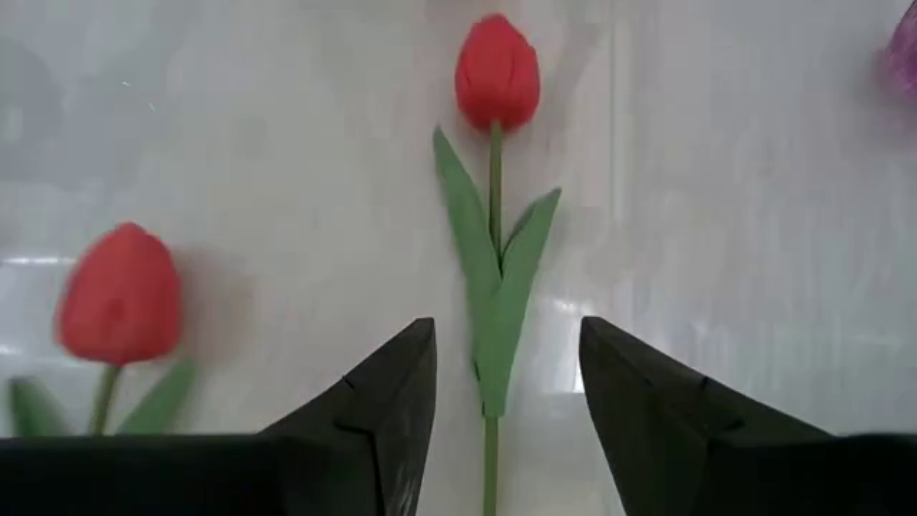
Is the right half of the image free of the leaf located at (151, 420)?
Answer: yes
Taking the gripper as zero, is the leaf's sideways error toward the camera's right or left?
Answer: left
